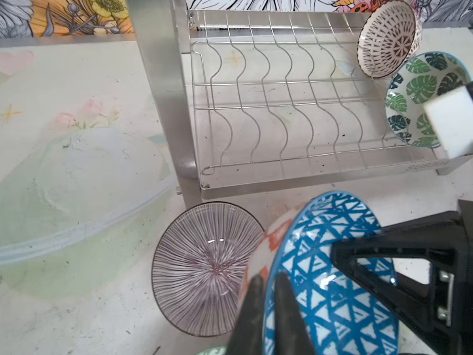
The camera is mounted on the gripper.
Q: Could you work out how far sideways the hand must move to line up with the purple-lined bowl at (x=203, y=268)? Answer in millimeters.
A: Left by 71mm.
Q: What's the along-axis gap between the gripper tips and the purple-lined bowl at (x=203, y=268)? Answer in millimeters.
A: About 145mm.
